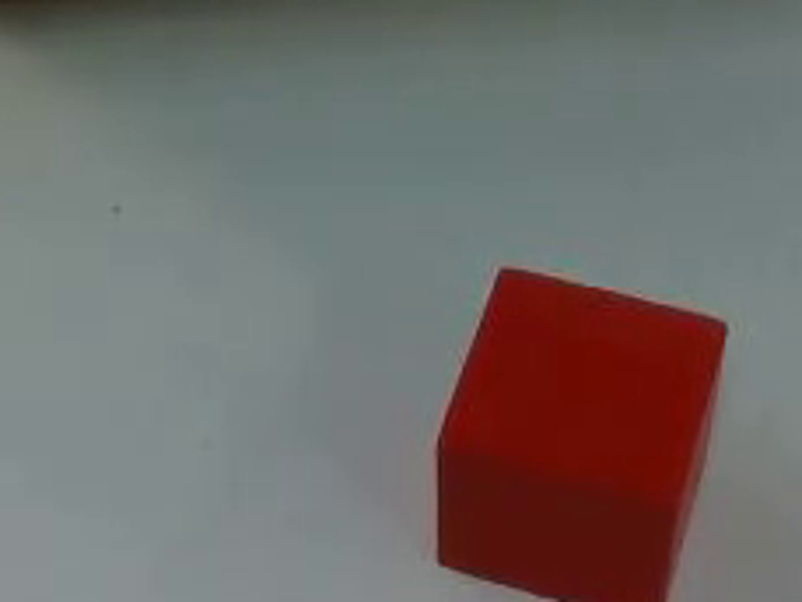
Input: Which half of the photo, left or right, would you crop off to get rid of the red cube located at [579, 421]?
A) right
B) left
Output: A
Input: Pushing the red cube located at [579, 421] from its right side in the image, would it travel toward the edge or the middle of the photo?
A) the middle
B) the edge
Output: A
